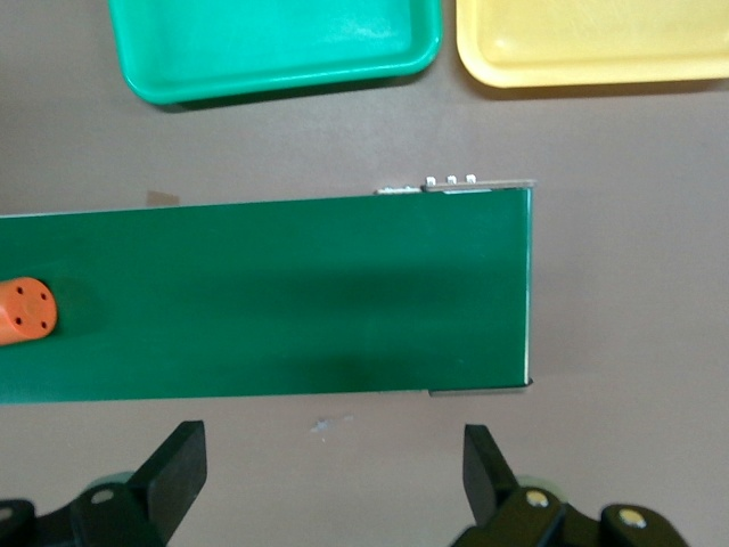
Q1. Given the point at (465, 407) and the point at (39, 317), return the one closer to the camera.
A1. point at (39, 317)

Q2. Estimate how far from the lens the point at (245, 185) is. Answer in inches. Just the number.
A2. 15.0

Q3. Give me the direct distance from the point at (649, 117) to the point at (665, 147). Answer in inches. Just the number.
A3. 1.1

Q4. The point at (649, 117) nearer to the lens than the point at (580, 429)? (yes/no)
A4. Yes.

Q5. Is it more than 30 in from the camera to the point at (207, 237)? (yes/no)
A5. No.

Q6. please estimate depth for the point at (665, 147)
Answer in inches. Just the number.
A6. 14.3

